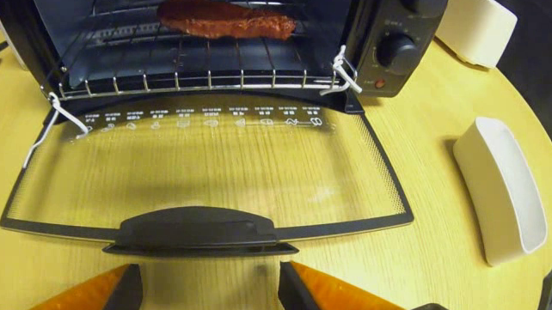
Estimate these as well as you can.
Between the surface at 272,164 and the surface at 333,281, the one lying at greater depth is the surface at 272,164.
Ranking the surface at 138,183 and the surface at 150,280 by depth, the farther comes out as the surface at 138,183.
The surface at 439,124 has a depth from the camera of 28.1 cm.
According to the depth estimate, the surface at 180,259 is 16.0 cm from the camera.
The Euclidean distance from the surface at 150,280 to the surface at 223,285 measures 4.7 cm.
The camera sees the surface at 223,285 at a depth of 15.4 cm.
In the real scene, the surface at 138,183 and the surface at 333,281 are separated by 15.1 cm, point to point.
